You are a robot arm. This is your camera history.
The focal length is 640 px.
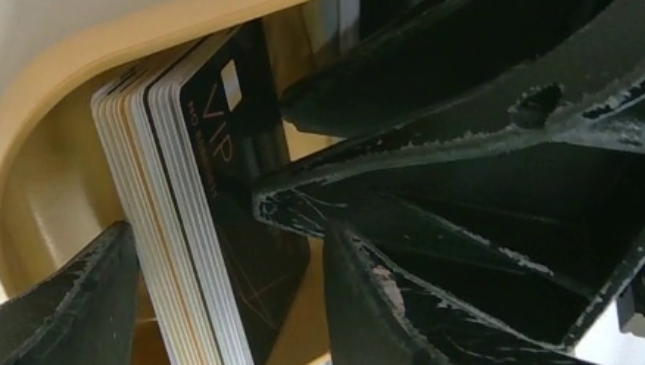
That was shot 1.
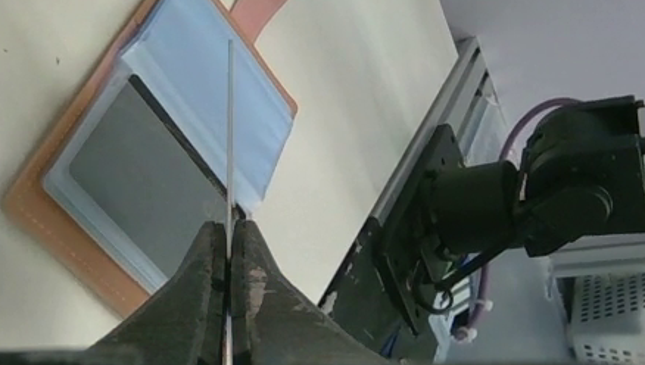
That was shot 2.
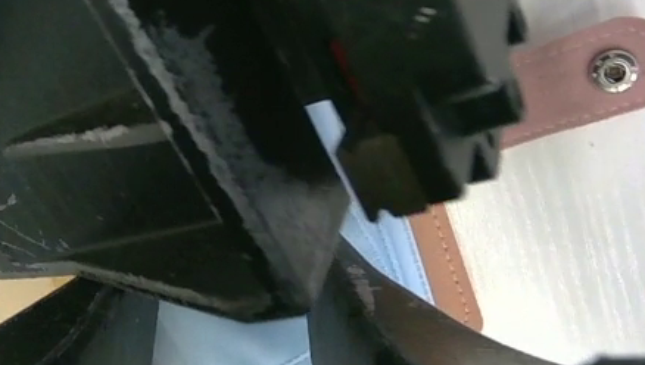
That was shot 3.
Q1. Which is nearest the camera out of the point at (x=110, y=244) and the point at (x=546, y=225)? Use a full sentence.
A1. Between the point at (x=546, y=225) and the point at (x=110, y=244), the nearer to the camera turns out to be the point at (x=110, y=244).

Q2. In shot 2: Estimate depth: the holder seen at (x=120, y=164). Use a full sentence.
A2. The holder seen at (x=120, y=164) lies at roughly 221 mm from the camera.

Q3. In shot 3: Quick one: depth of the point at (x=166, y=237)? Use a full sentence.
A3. Seen from the camera, the point at (x=166, y=237) lies at a depth of 82 mm.

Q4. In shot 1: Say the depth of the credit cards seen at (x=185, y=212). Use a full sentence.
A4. From where the picture was taken, the credit cards seen at (x=185, y=212) is about 138 mm away.

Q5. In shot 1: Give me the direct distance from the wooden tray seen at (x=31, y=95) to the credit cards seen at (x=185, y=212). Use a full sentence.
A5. From the wooden tray seen at (x=31, y=95) to the credit cards seen at (x=185, y=212) it is 41 mm.

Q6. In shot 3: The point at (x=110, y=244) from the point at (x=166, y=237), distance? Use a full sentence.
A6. Going straight from the point at (x=110, y=244) to the point at (x=166, y=237) covers 13 mm.

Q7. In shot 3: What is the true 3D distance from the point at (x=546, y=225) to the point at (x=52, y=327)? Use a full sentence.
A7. As the crow flies, the point at (x=546, y=225) to the point at (x=52, y=327) is 127 mm.

